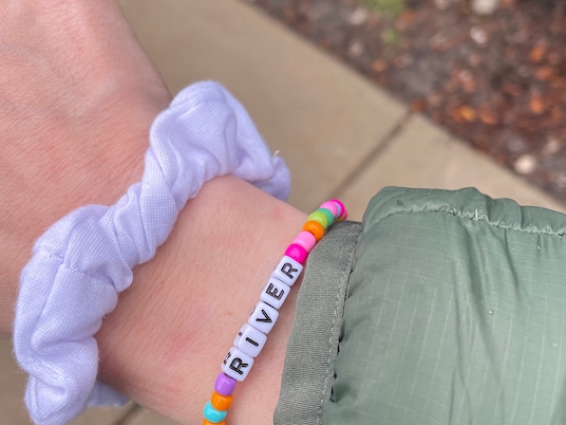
### the depth at the white scrunchie?
24.7 centimetres

### Please compute the straight-line distance between the white scrunchie near (121, 244) and the beaded bracelet near (261, 330).
3.7 centimetres

